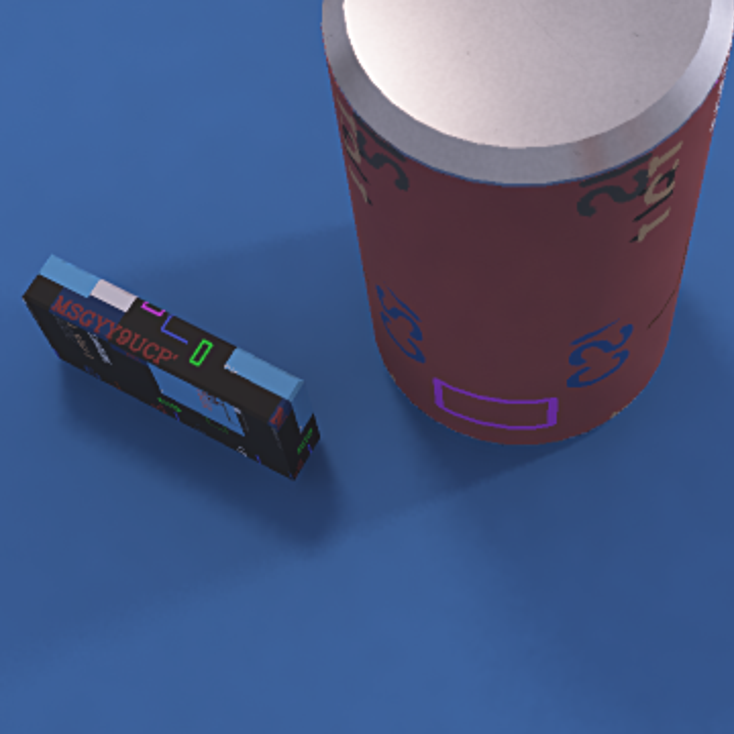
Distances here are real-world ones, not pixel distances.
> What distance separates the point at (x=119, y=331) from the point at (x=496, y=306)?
9 cm.
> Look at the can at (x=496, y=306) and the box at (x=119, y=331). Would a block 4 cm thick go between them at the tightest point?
No.
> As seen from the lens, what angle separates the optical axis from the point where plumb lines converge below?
24 deg.
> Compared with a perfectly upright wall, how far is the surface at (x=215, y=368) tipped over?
90 deg.
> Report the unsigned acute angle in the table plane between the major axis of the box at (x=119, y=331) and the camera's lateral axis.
30 deg.
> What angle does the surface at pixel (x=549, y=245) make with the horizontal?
90 deg.
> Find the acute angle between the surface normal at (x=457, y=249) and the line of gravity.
90 deg.
